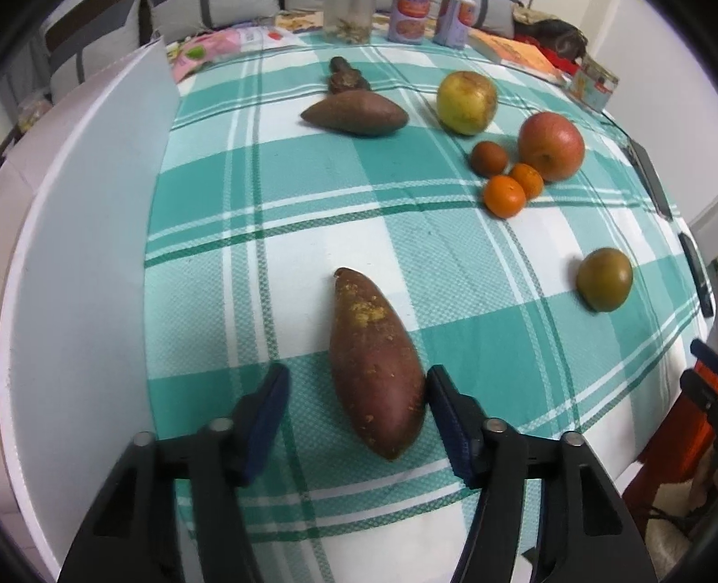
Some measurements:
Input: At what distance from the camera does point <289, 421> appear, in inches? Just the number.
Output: 5
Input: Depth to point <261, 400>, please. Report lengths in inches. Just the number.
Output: 3
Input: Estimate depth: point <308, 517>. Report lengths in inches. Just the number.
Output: 4
